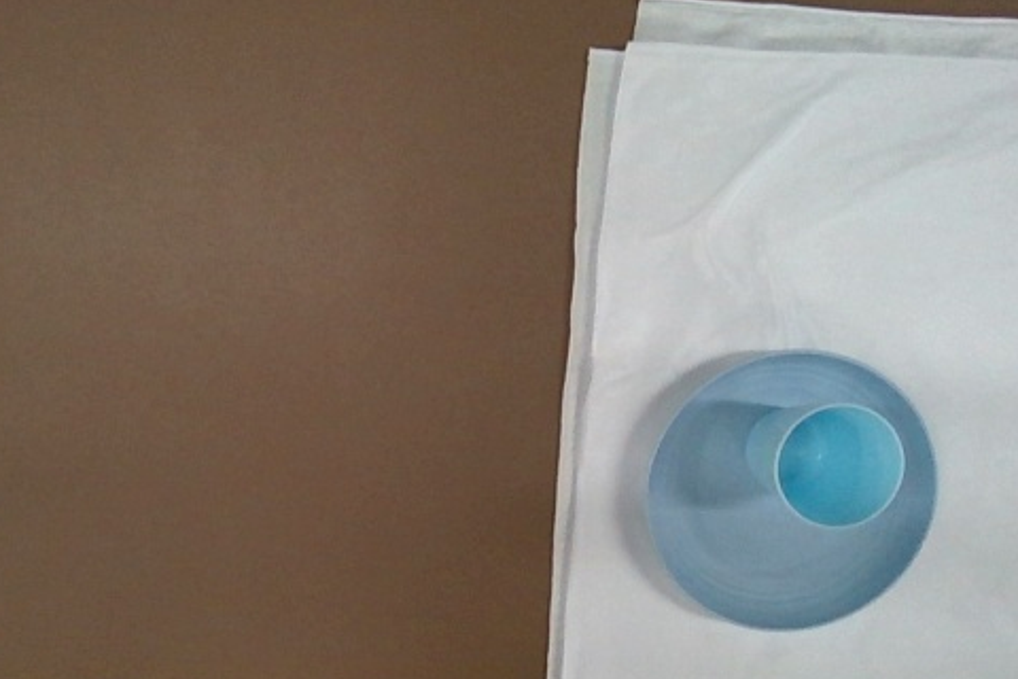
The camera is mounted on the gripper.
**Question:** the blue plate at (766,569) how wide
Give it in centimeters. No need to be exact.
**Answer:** It measures about 20 cm.

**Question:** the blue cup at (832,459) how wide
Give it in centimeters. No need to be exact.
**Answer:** It measures about 10 cm.

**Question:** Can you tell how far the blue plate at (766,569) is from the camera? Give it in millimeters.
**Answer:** 587 mm or so.

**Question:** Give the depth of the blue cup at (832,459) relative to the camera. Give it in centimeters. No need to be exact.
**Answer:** Somewhere near 56 cm.

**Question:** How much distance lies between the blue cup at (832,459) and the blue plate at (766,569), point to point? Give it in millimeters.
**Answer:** Around 91 mm.

